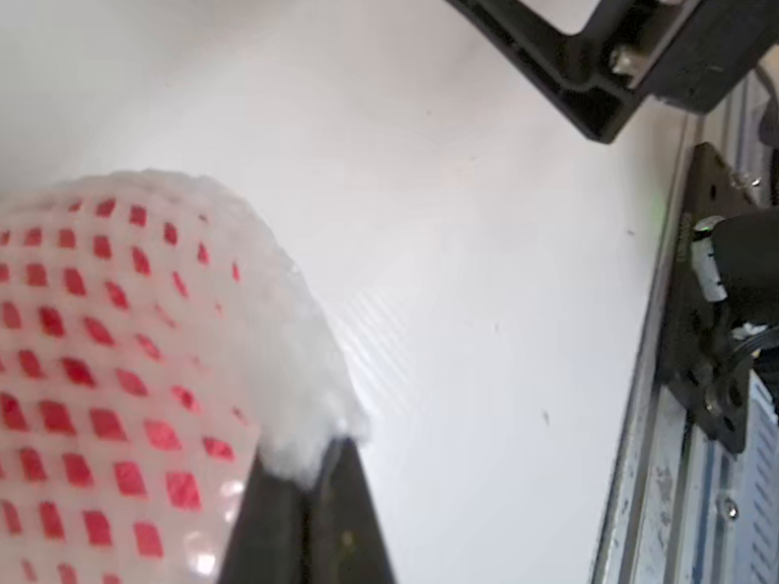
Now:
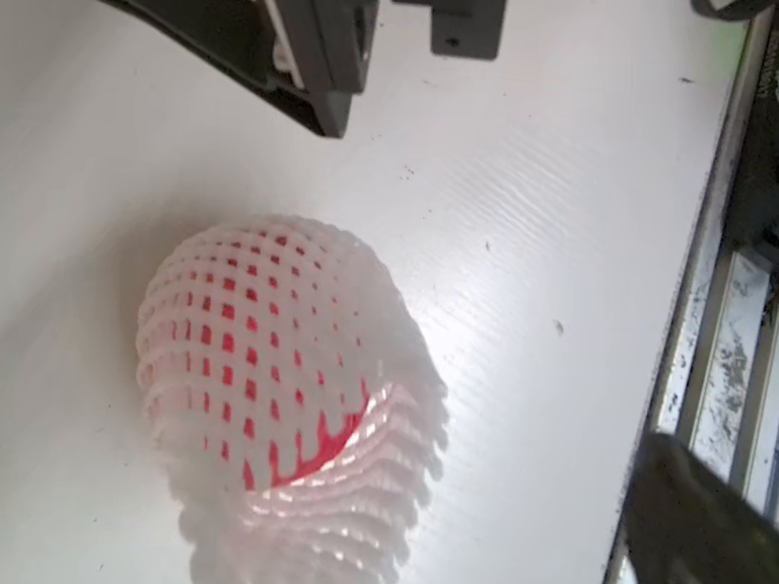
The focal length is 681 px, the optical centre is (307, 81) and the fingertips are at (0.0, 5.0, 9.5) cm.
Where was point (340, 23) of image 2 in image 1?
[736, 32]
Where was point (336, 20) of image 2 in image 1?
[735, 29]
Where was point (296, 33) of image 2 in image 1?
[684, 36]
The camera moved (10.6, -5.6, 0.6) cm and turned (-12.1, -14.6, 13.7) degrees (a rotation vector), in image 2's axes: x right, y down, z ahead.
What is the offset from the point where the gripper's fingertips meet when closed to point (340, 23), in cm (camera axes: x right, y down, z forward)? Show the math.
Same point in image 1: (736, 32)
Lens distortion: small
With the camera's turn undone = (736, 32) rotated by (12.1, 14.6, -13.7) degrees = (1019, -307)
Parallax in x = 1019 - 340 = 679 px
Pixels from centre = 1019 - 307 = 712 px
Depth = (focal length × move right - pixels from centre × move ahead) / parallax = (681 × 10.6 - 712 × 0.6) / 679 = (7218.6 - 427.2) / 679 = 6791.4 / 679 = 10.0 cm
Right of the camera = (x - centre x) × depth / focal length = (340 - 307) × 10.0 / 681 = 0.5 cm
Down from the camera = (y - centre y) × depth / focal length = (23 - 81) × 10.0 / 681 = -0.9 cm
Offset = (right, down, depth) - fingertips = (0.5, -0.9, 10.0) - (0.0, 5.0, 9.5) = (0.5, -5.9, 0.5) cm
Is that point where the fingertips would close? no
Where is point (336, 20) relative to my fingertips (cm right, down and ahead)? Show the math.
Same point in image 1: (735, 29)
Lens distortion: small
With the camera's turn undone = (735, 29) rotated by (12.1, 14.6, -13.7) degrees = (1017, -310)
Parallax in x = 1017 - 336 = 681 px
Pixels from centre = 1017 - 307 = 710 px
Depth = (focal length × move right - pixels from centre × move ahead) / parallax = (681 × 10.6 - 710 × 0.6) / 681 = (7218.6 - 426) / 681 = 6792.6 / 681 = 10.0 cm
Right of the camera = (x - centre x) × depth / focal length = (336 - 307) × 10.0 / 681 = 0.4 cm
Down from the camera = (y - centre y) × depth / focal length = (20 - 81) × 10.0 / 681 = -0.9 cm
Offset = (right, down, depth) - fingertips = (0.4, -0.9, 10.0) - (0.0, 5.0, 9.5) = (0.4, -5.9, 0.5) cm
Is that point where the fingertips would close? no
